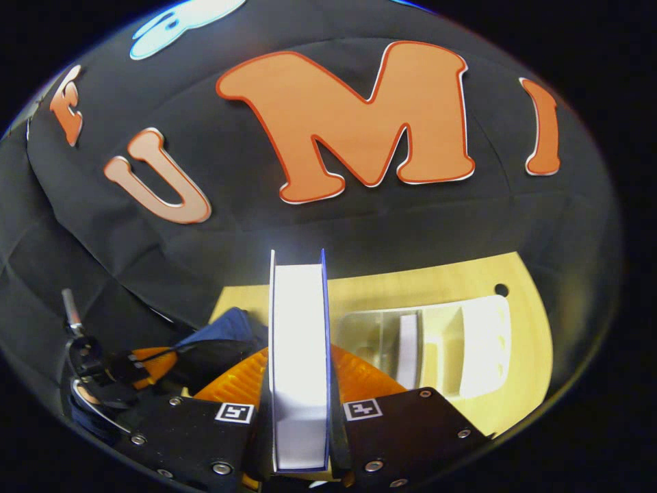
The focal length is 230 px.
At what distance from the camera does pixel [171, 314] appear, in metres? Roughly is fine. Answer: The depth is 0.68 metres.
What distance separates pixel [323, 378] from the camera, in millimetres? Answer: Its depth is about 101 millimetres.
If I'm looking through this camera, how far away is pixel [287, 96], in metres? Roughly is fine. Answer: About 0.23 metres.
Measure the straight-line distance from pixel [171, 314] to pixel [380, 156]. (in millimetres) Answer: Straight line: 927 millimetres.
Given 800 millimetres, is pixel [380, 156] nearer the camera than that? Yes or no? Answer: Yes
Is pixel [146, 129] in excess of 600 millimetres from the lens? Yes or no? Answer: No
